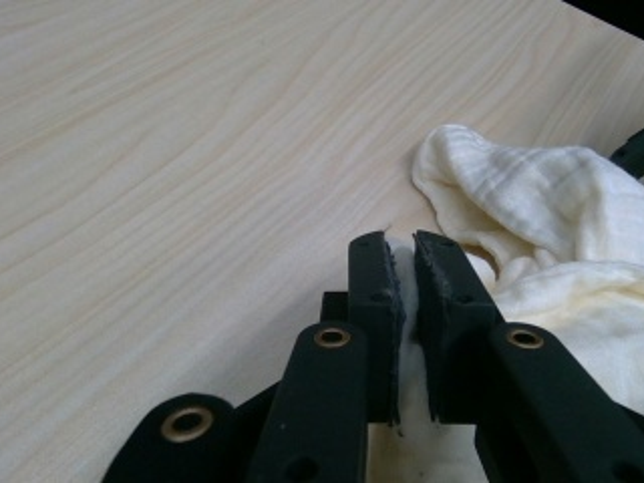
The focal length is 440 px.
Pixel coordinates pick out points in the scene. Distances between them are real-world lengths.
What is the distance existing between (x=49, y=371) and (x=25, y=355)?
0.036 feet

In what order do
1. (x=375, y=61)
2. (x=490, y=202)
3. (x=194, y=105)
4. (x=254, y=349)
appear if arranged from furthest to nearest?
(x=375, y=61) > (x=194, y=105) > (x=490, y=202) > (x=254, y=349)

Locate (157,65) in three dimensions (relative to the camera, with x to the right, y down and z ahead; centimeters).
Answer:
(-8.9, -9.6, 24.6)

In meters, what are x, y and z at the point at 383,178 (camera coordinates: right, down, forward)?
(0.030, -0.031, 0.212)

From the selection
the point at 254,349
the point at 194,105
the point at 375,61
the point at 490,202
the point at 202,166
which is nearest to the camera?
the point at 254,349

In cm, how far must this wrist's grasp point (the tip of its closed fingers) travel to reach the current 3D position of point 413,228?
8.9

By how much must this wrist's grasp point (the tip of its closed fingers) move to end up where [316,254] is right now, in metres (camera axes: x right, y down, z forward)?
(-0.022, -0.002, 0.075)

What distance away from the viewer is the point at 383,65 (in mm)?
260

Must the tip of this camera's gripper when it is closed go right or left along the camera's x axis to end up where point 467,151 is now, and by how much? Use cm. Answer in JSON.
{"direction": "right", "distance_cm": 4.9}

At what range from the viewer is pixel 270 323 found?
0.170m

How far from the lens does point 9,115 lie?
0.719ft

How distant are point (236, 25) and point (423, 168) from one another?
154mm

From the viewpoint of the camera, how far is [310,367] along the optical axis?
0.218ft

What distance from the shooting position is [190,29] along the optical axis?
26.6 centimetres

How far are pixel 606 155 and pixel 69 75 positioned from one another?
292 mm

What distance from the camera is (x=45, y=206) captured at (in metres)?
0.193

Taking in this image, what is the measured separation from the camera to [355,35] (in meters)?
0.275

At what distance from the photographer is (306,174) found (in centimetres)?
21.1

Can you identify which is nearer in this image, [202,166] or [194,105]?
[202,166]

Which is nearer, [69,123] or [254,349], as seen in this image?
[254,349]

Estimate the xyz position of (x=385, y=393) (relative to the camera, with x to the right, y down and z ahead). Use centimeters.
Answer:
(1.2, 2.8, 8.1)

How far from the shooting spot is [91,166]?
8.10 inches

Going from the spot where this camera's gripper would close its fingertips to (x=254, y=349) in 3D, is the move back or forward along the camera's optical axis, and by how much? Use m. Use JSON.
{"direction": "forward", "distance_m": 0.052}

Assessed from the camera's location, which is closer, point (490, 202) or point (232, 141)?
point (490, 202)

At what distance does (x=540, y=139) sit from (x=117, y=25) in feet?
0.822

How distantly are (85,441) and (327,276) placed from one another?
9.9 cm

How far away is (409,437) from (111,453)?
105mm
